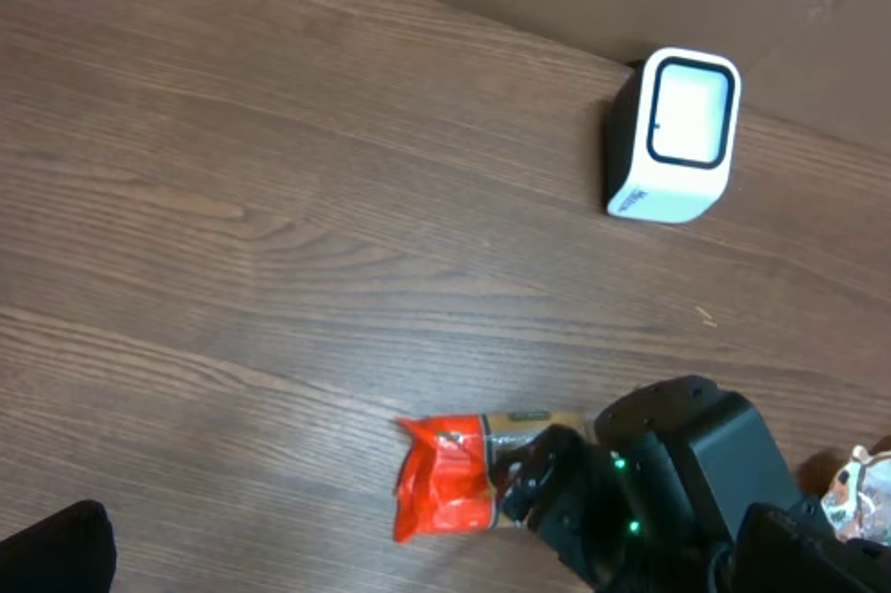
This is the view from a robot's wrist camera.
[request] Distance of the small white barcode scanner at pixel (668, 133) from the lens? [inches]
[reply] It's roughly 18.8 in from the lens.
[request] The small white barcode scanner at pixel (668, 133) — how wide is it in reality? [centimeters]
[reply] The small white barcode scanner at pixel (668, 133): about 10.8 cm.
